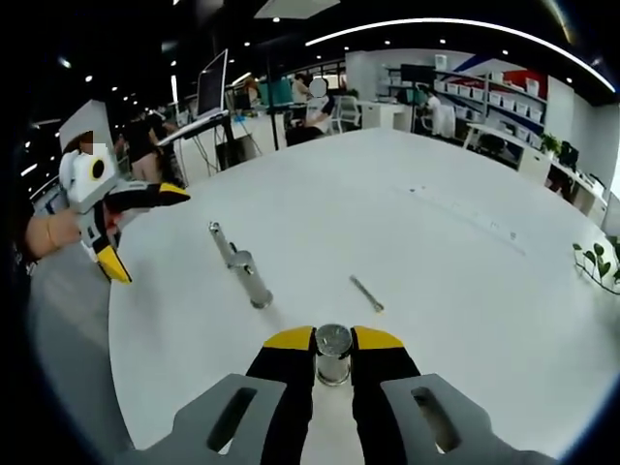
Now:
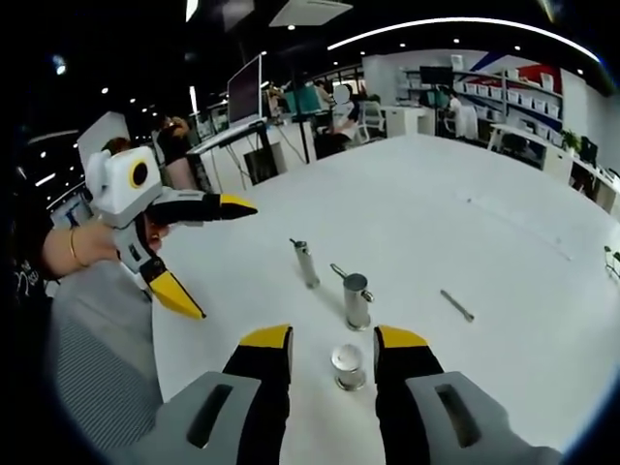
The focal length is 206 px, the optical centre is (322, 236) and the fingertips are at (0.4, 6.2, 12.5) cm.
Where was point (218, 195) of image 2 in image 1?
[160, 184]
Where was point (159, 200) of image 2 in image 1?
[114, 190]
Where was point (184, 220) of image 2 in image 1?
[135, 207]
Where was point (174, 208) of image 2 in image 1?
[127, 197]
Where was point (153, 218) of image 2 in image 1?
[110, 205]
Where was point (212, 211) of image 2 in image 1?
[155, 199]
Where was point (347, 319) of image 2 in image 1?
[250, 297]
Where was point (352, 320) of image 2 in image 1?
[252, 297]
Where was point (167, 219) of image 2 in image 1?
[121, 206]
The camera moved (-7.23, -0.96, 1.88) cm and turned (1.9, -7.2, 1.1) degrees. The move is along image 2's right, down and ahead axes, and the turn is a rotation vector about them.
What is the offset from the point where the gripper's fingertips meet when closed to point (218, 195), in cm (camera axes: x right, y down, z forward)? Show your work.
Same point in image 1: (160, 184)
Lens distortion: too large to triangulate
Depth by eye ≈ 22.3 cm
Right of the camera ≈ -12.6 cm
Down from the camera ≈ -5.1 cm
Offset = (right, down, depth) − fingertips = (-12.6, -5.1, 22.3) − (0.4, 6.2, 12.5) = (-13.0, -11.3, 9.8) cm
Would closing now pinch that exact spot? no
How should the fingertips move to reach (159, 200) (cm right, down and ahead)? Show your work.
Same point in image 1: (114, 190)
Lens distortion: too large to triangulate
Depth by eye ≈ 17.1 cm
Right of the camera ≈ -18.0 cm
Down from the camera ≈ -4.1 cm
Offset = (right, down, depth) − fingertips = (-18.0, -4.1, 17.1) − (0.4, 6.2, 12.5) = (-18.4, -10.3, 4.6) cm
Would closing now pinch that exact spot? no
